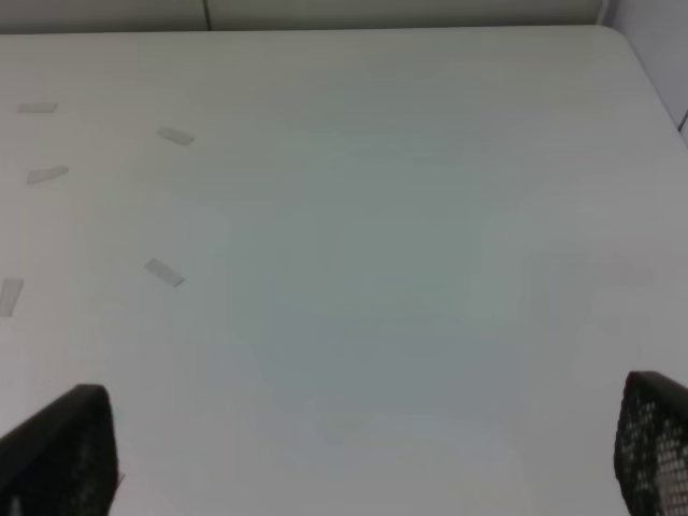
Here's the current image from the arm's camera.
Please give distance of the point at [368, 33] from the point at [246, 151].
A: 0.21 m
B: 0.45 m
C: 0.05 m
D: 0.10 m
Answer:
A: 0.21 m
Tell me the distance from the camera to the point at [246, 151].
A: 0.34 m
B: 0.55 m
Answer:
B: 0.55 m
The point at [368, 33] or the point at [262, 141]: which one is farther away from the camera?
A: the point at [262, 141]
B: the point at [368, 33]
Answer:
B: the point at [368, 33]
Please compute the straight-line distance between the point at [262, 141] and the point at [540, 189].
A: 0.23 m
B: 0.38 m
Answer:
A: 0.23 m
